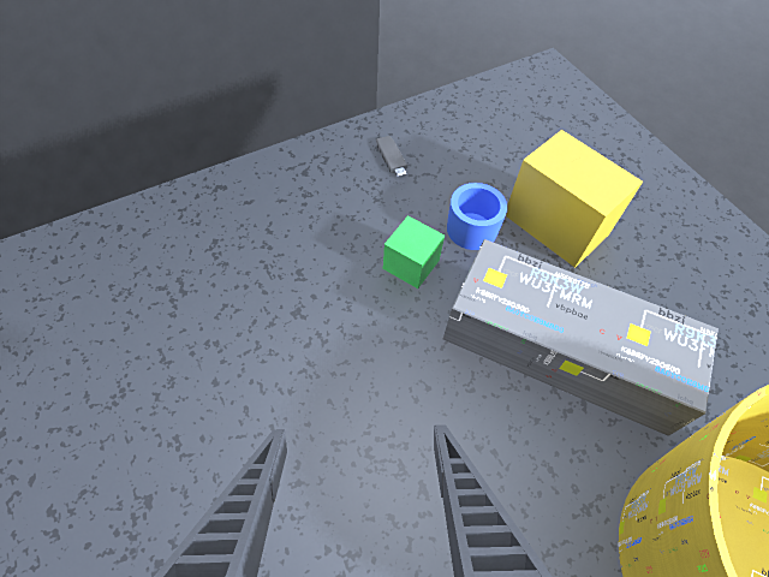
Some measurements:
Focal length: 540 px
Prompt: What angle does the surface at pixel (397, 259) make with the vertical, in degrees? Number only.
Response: 1

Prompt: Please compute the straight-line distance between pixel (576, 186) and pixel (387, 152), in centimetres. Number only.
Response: 15.5

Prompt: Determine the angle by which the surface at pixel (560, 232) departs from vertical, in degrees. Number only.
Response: 0

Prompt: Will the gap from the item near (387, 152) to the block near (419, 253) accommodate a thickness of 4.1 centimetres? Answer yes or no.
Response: Yes

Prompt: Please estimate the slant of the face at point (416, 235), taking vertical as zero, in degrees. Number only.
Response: 90

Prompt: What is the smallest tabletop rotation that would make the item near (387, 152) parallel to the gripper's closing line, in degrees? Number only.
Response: 71

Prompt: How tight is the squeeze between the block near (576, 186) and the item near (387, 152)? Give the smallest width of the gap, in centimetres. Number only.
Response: 8.3

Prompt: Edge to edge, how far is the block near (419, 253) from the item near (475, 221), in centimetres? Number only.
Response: 1.9

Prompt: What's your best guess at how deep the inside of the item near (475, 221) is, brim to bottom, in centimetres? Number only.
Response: 2.7

